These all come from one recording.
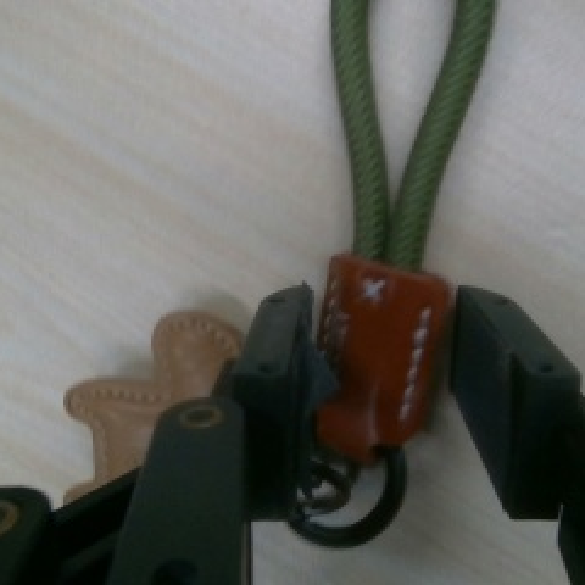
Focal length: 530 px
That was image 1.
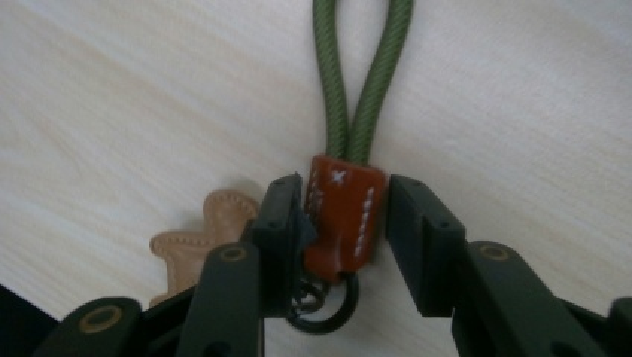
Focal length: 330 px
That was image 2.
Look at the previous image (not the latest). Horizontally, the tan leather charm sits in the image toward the left.
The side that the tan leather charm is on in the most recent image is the left.
